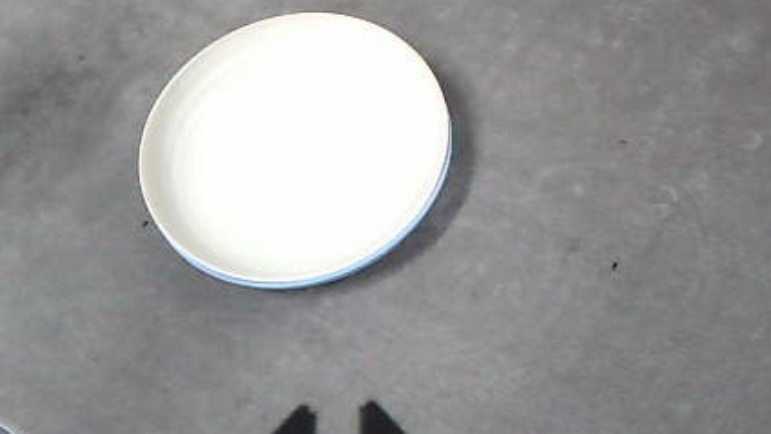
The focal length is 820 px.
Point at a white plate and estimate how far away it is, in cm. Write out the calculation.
Location: (292, 147)
Edge pixels: (138, 150), (450, 150)
Size in pixels = 450 - 138 = 312 px
Actual size ≈ 20.9 cm
Depth = focal length · actual size / size in pixels = 820 · 20.9 / 312 = 54.9 cm
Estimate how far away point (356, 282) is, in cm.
49.4
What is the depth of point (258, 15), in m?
0.631
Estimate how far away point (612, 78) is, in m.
0.532
